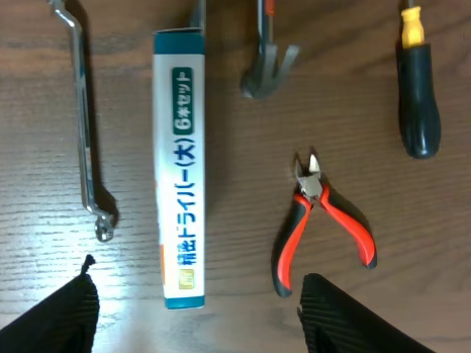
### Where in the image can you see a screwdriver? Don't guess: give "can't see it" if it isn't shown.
(417,85)

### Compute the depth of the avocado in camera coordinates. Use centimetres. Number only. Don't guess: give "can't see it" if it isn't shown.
can't see it

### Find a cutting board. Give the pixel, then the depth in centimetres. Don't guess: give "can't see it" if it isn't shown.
can't see it

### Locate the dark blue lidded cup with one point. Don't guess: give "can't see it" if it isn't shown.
can't see it

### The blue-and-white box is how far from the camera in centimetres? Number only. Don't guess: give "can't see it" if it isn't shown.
14.7

